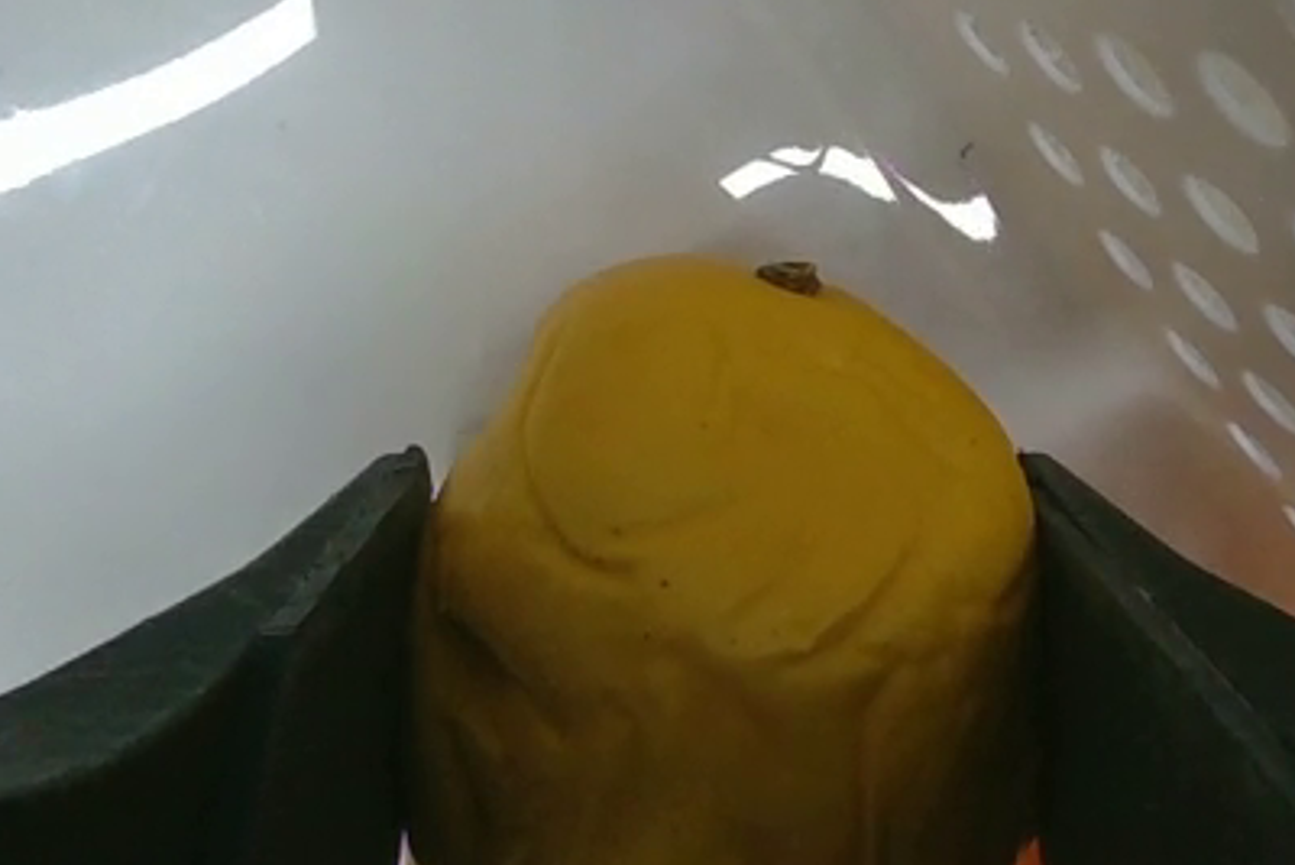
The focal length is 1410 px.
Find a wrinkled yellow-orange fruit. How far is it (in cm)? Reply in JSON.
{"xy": [720, 610], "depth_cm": 11.2}
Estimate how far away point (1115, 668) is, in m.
0.106
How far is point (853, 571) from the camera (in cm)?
11.4
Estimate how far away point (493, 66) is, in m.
0.154
